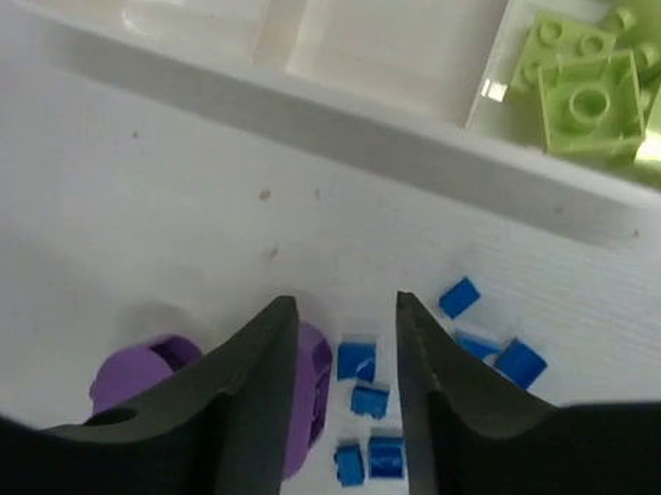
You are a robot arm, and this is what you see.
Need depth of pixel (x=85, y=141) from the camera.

279 millimetres

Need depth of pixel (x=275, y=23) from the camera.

227 millimetres

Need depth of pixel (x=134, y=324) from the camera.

277 millimetres

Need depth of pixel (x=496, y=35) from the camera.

219 millimetres

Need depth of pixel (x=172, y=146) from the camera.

269 millimetres

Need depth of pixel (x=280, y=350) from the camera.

121 millimetres

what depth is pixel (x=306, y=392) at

227 millimetres

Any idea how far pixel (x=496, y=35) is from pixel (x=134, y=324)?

207 millimetres

